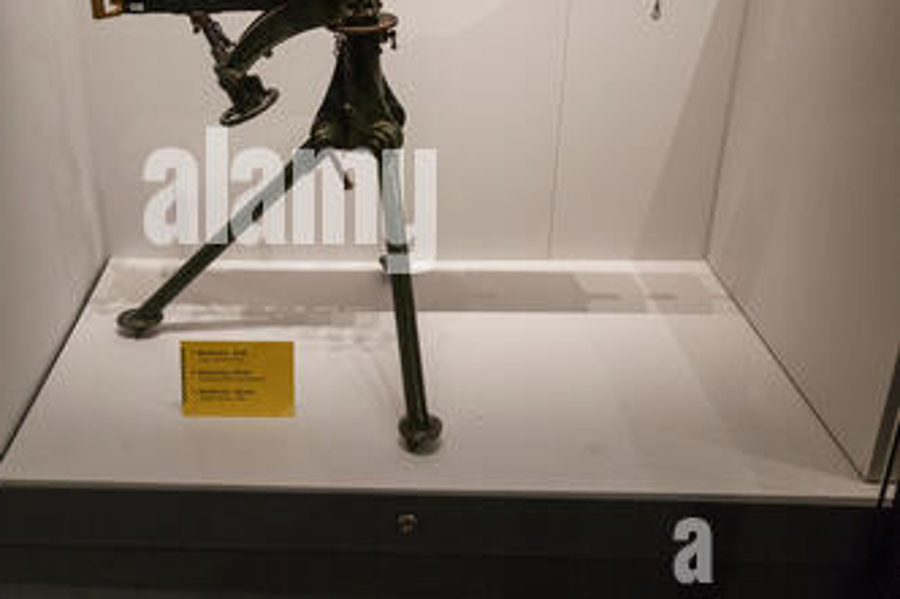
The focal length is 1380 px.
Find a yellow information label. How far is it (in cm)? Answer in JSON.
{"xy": [237, 378], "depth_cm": 243.6}
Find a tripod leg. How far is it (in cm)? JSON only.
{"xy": [405, 313], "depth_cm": 242.9}
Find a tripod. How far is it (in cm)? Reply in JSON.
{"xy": [329, 134], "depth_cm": 244.5}
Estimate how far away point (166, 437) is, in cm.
250.4
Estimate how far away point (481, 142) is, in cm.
293.6
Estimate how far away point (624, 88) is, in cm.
285.6
